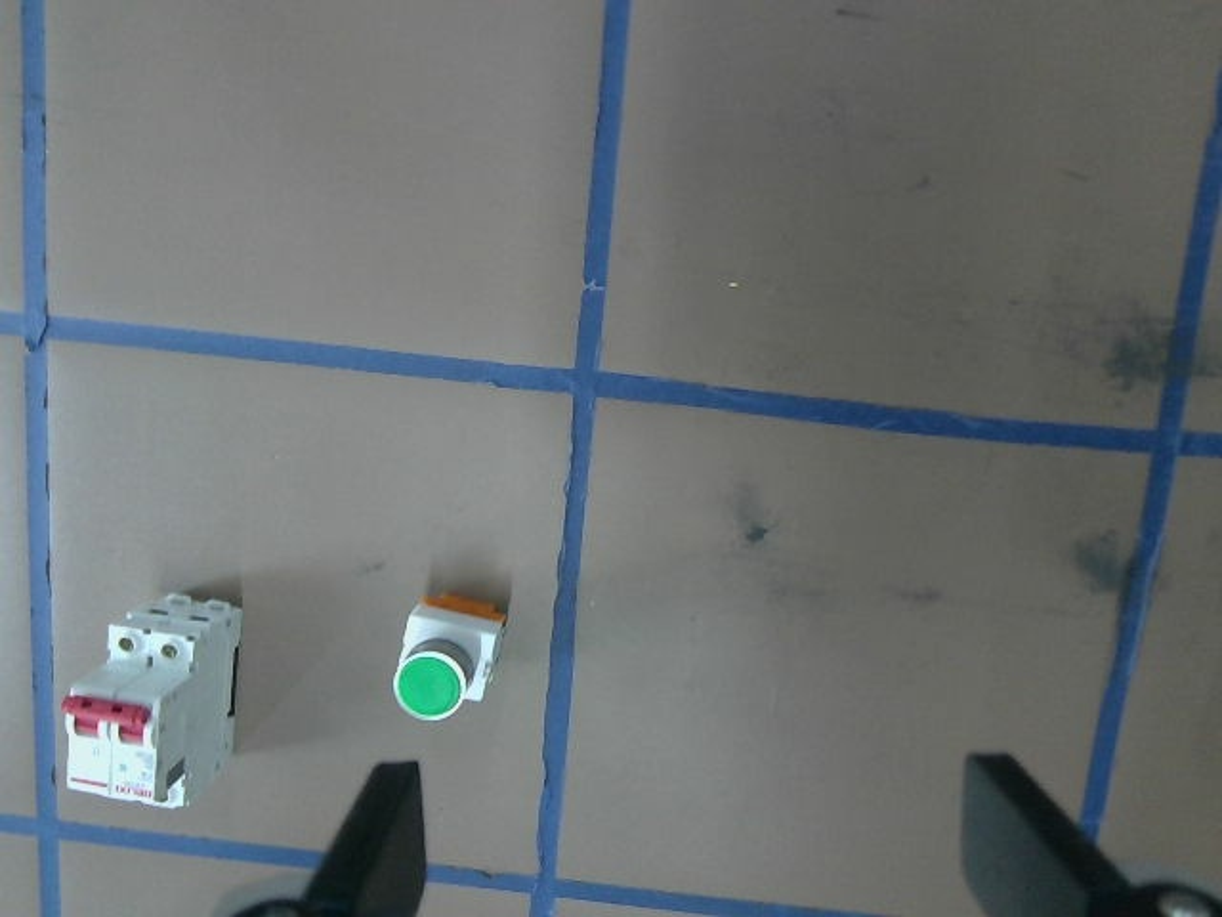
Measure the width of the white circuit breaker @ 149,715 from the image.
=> 7.1 cm
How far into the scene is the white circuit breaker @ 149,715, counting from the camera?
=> 34.0 cm
